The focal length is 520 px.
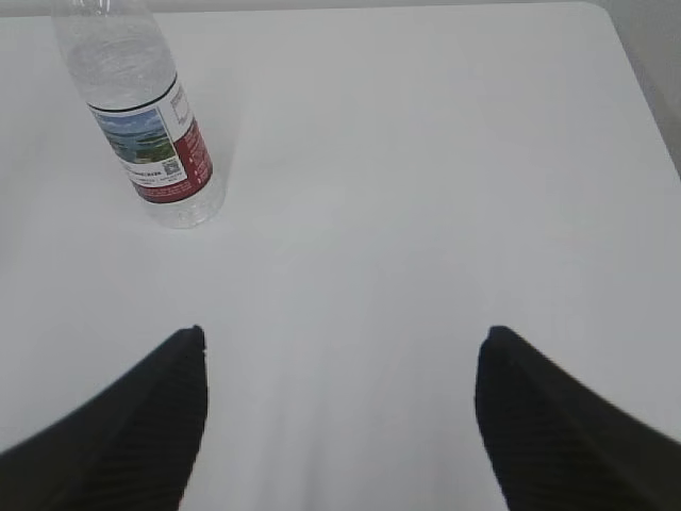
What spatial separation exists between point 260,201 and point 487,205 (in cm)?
18.6

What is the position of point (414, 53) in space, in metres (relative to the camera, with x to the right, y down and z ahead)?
(0.075, -0.190, 0.547)

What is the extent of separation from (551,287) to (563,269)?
19mm

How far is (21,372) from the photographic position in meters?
0.358

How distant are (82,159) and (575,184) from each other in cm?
43.1

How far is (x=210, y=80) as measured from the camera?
1.775 ft

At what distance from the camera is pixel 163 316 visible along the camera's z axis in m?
0.376

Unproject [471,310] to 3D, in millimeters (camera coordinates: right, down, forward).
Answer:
(90, 52, 363)

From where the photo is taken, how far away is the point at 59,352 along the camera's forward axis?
1.197 ft

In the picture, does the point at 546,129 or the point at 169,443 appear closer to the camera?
the point at 169,443

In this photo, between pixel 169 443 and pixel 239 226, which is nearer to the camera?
pixel 169 443

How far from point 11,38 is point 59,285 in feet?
1.252

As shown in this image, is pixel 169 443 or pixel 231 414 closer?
pixel 169 443

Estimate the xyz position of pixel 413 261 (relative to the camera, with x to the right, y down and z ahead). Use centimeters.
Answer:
(5.3, 1.9, 39.1)

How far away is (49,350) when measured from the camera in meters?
0.367

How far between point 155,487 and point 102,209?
40.0 cm

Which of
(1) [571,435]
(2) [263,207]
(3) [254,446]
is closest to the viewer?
(1) [571,435]

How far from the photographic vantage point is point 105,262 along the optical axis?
1.343 feet

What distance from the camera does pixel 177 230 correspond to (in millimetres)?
425

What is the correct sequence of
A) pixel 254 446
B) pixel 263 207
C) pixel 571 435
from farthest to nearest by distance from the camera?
pixel 263 207 > pixel 254 446 > pixel 571 435

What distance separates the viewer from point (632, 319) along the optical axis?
0.351m

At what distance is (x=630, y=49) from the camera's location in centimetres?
62.8

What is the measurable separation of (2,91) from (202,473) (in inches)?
18.39
